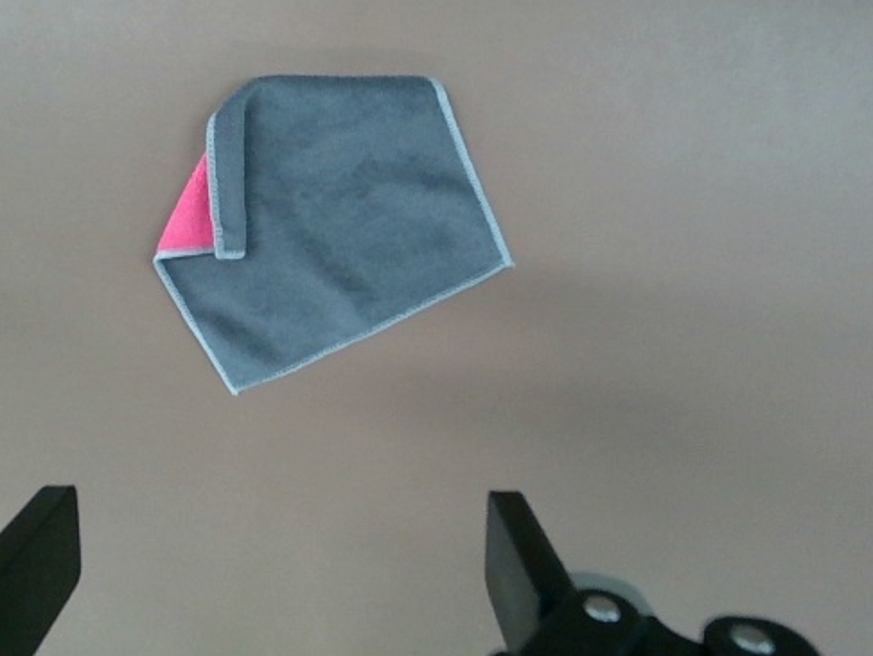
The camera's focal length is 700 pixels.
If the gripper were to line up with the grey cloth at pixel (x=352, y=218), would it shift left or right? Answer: right
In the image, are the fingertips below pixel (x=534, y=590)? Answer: no
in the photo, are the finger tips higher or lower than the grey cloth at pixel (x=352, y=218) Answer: lower
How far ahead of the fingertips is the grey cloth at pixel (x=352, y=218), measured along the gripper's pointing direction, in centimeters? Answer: 35.7
